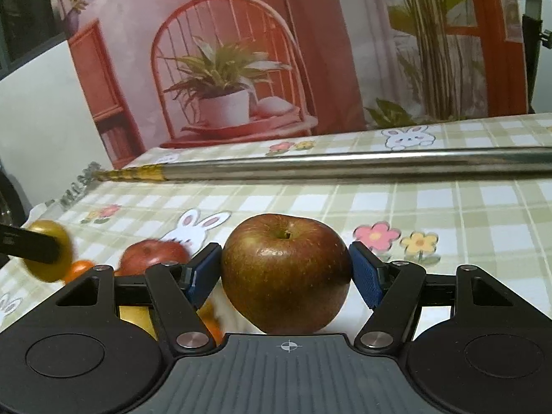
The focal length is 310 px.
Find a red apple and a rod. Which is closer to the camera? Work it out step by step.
Red apple: pixel (145, 253), depth ≈ 20.8 cm
Rod: pixel (531, 160), depth ≈ 24.5 cm
Comparison: 20.8 < 24.5
Closer: red apple
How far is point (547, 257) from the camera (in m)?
0.167
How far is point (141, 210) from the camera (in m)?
0.424
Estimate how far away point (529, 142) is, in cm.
30.8
